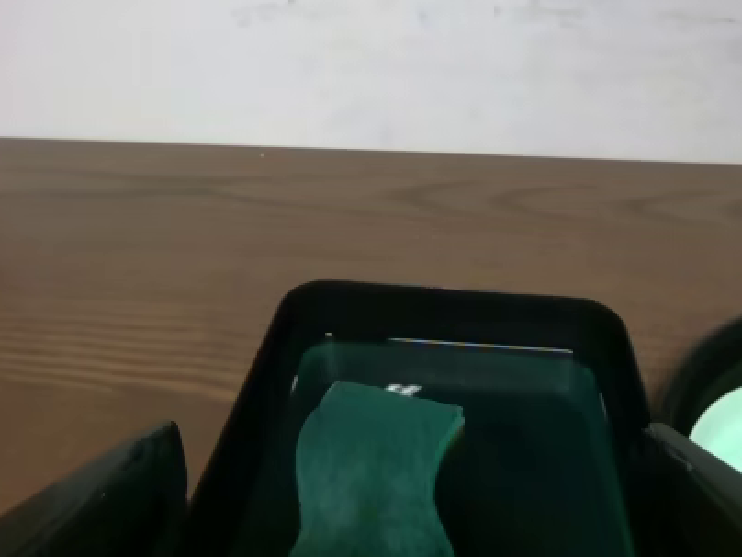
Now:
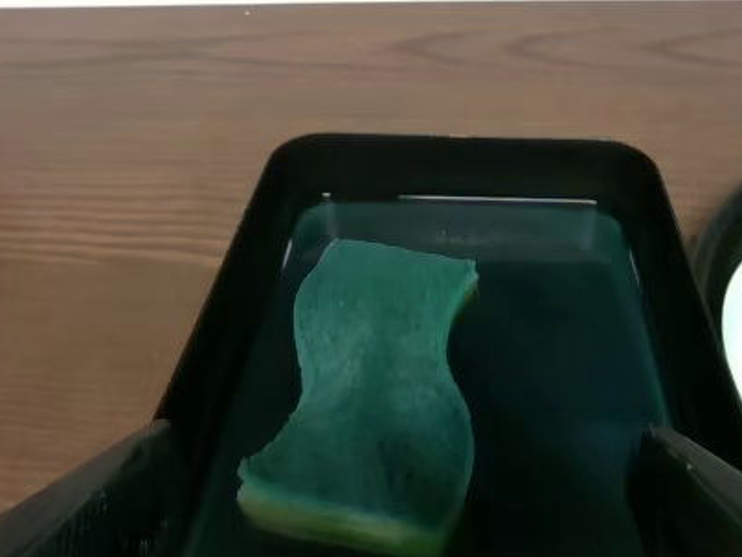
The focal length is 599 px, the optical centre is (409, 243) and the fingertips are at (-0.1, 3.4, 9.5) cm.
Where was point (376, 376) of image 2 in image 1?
[370, 515]
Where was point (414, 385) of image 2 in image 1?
[404, 524]
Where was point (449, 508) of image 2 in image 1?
out of view
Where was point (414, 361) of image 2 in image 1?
[404, 501]
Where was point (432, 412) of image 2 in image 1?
[420, 552]
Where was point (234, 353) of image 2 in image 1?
[239, 488]
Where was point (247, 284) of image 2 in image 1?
[255, 420]
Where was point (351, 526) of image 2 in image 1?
out of view
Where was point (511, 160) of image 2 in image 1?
[497, 312]
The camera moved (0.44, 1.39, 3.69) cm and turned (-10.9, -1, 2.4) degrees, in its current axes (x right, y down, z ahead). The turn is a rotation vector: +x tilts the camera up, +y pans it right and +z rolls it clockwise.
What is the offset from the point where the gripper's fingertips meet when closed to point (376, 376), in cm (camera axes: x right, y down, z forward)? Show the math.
Match in image 1: (370, 515)
Lens distortion: small
Corrected for the turn = (370, 515) rotated by (10.9, 1, -2.4) degrees = (391, 388)
Disparity in x = 391 - 376 = 15 px
Pixels from centre = 391 - 409 = -18 px
Depth = (focal length · move right - pixels from centre · move ahead) / disparity = (599 · 0.44 - (-18) · 3.69) / 15 = (263.56 - (-66.42)) / 15 = 329.98 / 15 = 22.0 cm
Right of the camera = (x - centre x) · depth / focal length = (376 - 409) · 22.0 / 599 = -1.2 cm
Down from the camera = (y - centre y) · depth / focal length = (376 - 243) · 22.0 / 599 = 4.9 cm
Offset = (right, down, depth) - fingertips = (-1.2, 4.9, 22.0) - (-0.1, 3.4, 9.5) = (-1.1, 1.5, 12.5) cm
Would the fingertips close on that exact spot? no
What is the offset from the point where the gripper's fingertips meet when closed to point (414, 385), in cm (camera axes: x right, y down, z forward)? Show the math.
Match in image 1: (404, 524)
Lens distortion: small, but the point shifts too little to triangulate reliably
Estimated depth ≈ 21.0 cm
Right of the camera = (x - centre x) · depth / focal length = (414 - 409) · 21.0 / 599 = 0.2 cm
Down from the camera = (y - centre y) · depth / focal length = (385 - 243) · 21.0 / 599 = 5.0 cm
Offset = (right, down, depth) - fingertips = (0.2, 5.0, 21.0) - (-0.1, 3.4, 9.5) = (0.3, 1.6, 11.5) cm
Would the fingertips close on that exact spot? no
